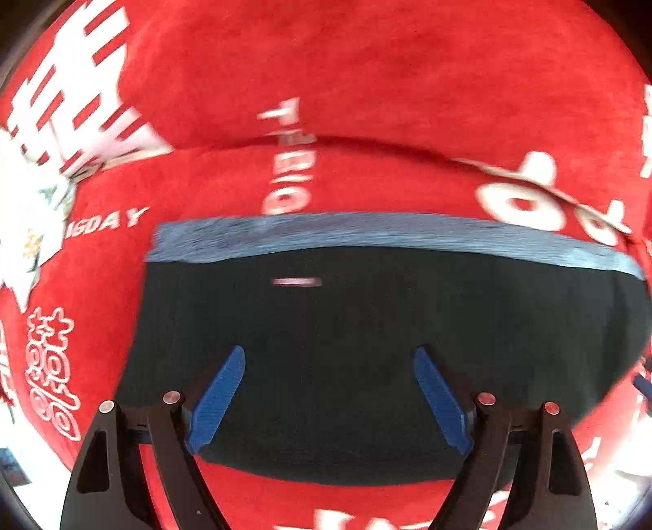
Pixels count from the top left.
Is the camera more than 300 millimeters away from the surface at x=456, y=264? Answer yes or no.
No.
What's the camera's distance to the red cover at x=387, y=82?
About 166 millimeters.
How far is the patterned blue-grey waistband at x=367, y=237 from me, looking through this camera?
About 181 millimeters.
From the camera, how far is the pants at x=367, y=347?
About 156 millimeters.
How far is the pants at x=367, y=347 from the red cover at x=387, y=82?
About 218 millimeters.
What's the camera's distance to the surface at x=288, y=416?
About 143 millimeters.
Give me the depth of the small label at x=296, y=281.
About 172 millimeters.
